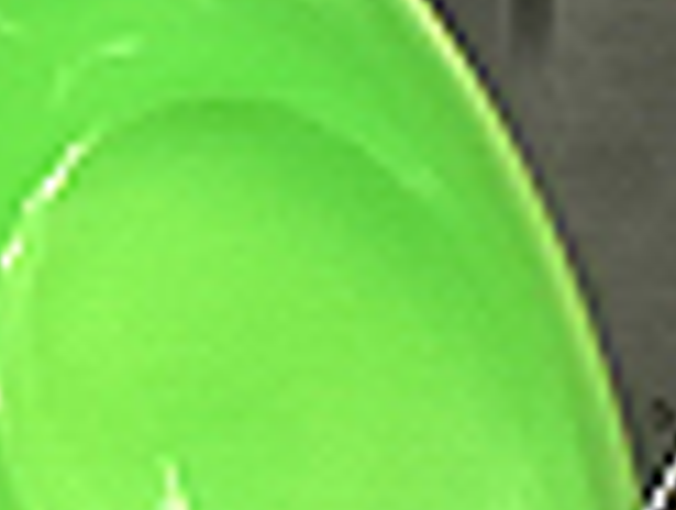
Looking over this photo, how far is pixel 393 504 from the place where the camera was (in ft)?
0.523

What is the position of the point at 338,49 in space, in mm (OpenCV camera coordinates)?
(0, -28, 133)

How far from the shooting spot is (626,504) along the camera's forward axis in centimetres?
11.2

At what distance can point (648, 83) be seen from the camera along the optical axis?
45.7 cm

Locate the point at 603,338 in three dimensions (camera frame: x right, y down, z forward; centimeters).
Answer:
(11.5, 3.6, 42.8)

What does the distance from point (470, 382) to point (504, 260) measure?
0.099 ft

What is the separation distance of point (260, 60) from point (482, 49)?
0.320m

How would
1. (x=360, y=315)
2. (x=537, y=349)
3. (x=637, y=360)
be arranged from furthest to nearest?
1. (x=637, y=360)
2. (x=360, y=315)
3. (x=537, y=349)

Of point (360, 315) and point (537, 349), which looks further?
point (360, 315)

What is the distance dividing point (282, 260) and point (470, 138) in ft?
0.188

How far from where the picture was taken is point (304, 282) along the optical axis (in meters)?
0.161

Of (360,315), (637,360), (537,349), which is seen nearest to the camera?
(537,349)

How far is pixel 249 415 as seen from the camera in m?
0.171

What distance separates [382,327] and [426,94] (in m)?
0.048

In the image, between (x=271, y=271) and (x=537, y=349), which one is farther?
(x=271, y=271)

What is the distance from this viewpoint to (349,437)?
16.1cm

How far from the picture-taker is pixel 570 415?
115 mm

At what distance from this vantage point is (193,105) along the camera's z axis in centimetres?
17.0

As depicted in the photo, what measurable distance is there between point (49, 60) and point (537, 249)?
104 mm

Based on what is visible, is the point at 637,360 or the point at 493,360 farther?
the point at 637,360

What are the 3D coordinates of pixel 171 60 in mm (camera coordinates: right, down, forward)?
(-27, -32, 167)

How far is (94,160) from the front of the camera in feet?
0.600

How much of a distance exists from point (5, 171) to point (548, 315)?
0.388 feet
